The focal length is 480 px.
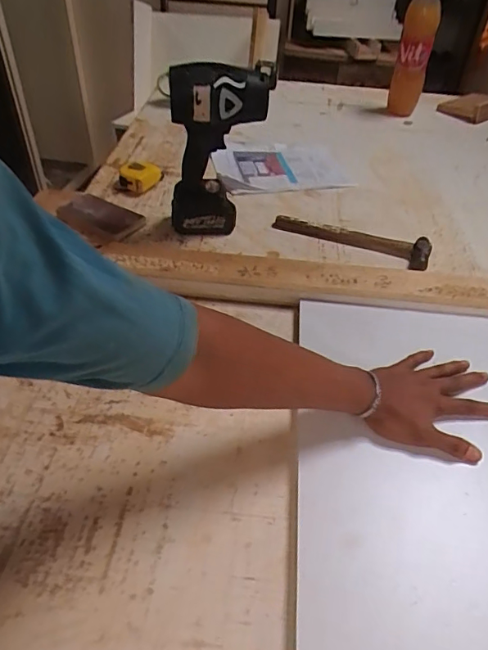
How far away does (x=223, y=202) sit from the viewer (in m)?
0.853

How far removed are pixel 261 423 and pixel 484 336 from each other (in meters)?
0.356

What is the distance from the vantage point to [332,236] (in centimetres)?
89.9

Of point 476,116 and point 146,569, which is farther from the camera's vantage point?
point 476,116

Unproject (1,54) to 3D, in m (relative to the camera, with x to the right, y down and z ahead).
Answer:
(-0.856, -0.954, 1.683)

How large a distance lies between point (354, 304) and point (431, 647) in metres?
0.444

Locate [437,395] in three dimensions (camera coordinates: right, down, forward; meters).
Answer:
(0.232, 0.085, 0.572)

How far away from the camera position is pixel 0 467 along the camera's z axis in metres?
0.519

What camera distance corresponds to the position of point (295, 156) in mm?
1136

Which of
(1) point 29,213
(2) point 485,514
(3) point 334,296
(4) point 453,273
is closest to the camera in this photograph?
(1) point 29,213

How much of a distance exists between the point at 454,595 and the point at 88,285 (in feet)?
1.363

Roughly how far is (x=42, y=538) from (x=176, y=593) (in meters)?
0.143

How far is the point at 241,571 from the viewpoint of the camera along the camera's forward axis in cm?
45.0

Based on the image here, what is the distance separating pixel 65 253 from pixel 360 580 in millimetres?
385

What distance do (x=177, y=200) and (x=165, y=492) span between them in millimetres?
522

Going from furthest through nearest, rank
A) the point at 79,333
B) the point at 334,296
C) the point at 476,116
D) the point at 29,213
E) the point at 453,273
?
the point at 476,116 → the point at 453,273 → the point at 334,296 → the point at 79,333 → the point at 29,213

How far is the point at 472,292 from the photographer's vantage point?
754mm

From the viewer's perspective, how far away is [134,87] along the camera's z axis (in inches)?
73.92

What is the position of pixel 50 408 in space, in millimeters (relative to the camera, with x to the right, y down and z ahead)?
(-235, 102, 579)

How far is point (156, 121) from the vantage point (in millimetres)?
1239

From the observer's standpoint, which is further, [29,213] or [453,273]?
[453,273]

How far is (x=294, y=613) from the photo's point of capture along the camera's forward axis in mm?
422

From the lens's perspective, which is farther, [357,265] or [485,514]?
[357,265]
